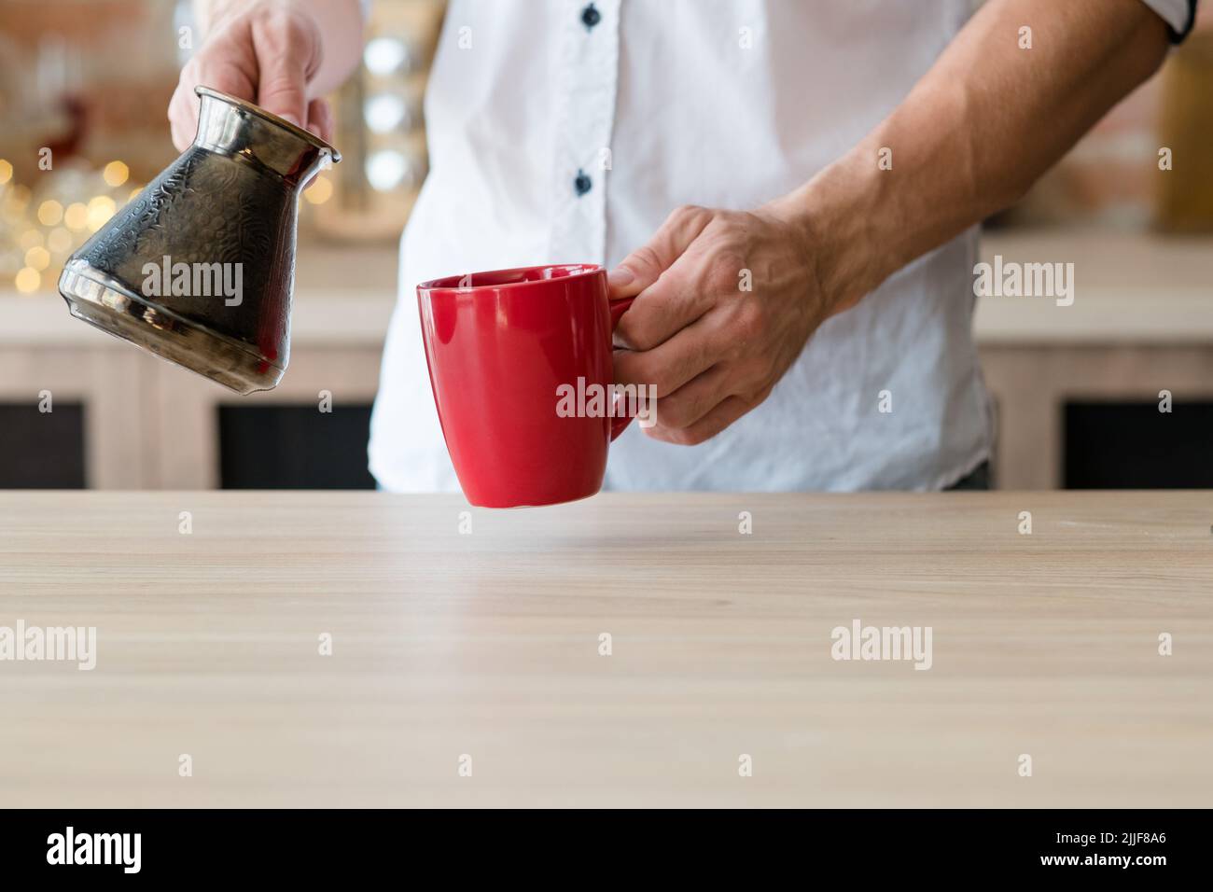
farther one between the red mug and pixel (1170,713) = The red mug.
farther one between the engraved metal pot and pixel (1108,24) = Pixel (1108,24).
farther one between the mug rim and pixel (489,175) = Pixel (489,175).
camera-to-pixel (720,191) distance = 127.7cm.
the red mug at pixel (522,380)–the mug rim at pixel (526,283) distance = 4.6cm.
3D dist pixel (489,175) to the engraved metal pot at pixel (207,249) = 40.2cm.
